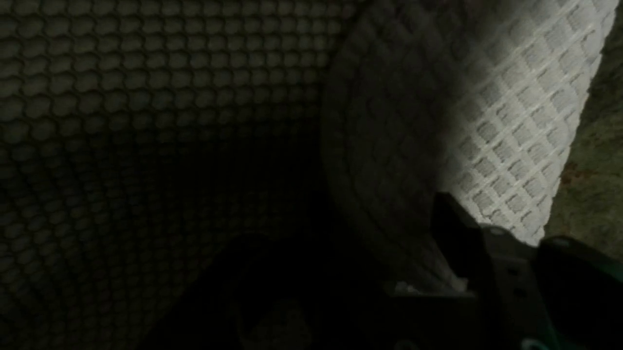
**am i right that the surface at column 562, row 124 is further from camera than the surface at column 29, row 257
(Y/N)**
Y

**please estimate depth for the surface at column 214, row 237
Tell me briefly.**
156 millimetres from the camera.

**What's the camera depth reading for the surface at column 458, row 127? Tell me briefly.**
That's 163 millimetres.

